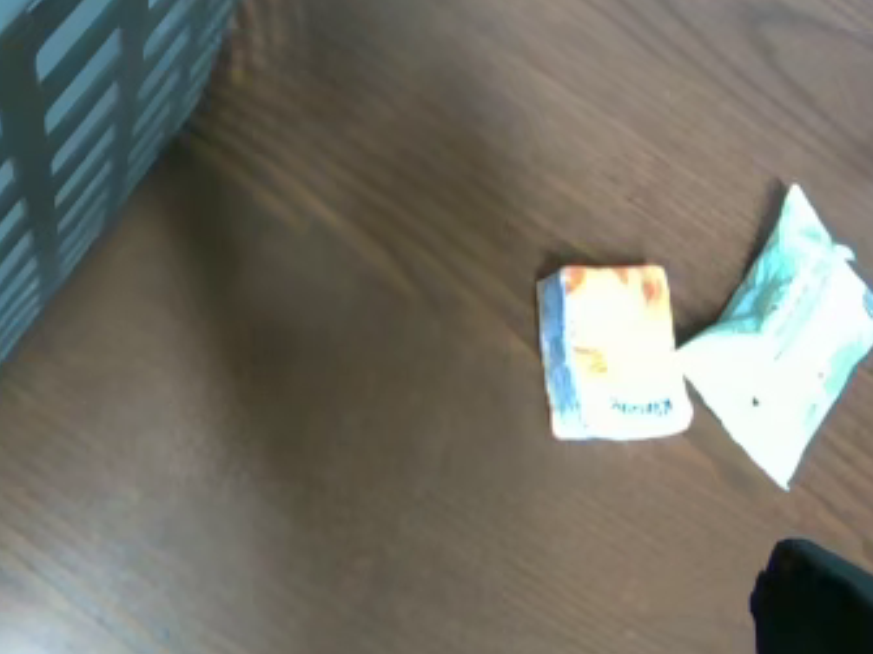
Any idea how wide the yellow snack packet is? 57 mm.
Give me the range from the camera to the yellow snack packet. 370 mm.
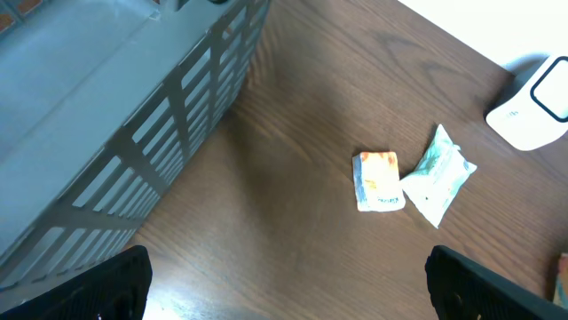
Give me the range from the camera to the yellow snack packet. 362 mm.
